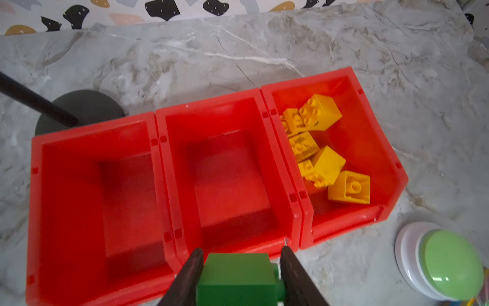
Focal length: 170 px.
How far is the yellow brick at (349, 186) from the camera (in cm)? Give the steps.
Actual span ~ 3.5 cm
Edges: (348, 201), (351, 172)
Span in the image = sqrt((351 - 348)**2 + (201 - 172)**2) = 29 px
Distance = focal length * actual span / span in the image = 170 * 3.5 / 29 = 20.5 cm
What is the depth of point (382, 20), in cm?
34.5
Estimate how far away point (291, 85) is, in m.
0.202
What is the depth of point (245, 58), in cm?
30.6
